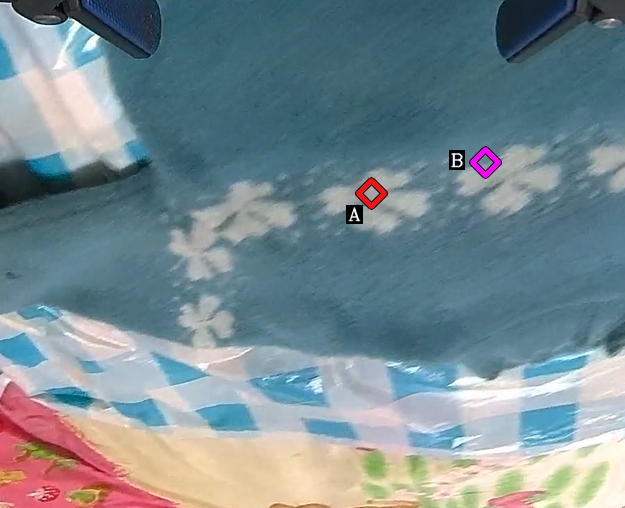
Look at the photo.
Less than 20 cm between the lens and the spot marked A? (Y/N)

N.

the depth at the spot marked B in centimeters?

Around 25.1 cm.

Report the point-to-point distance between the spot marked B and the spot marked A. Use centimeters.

Around 6.2 cm.

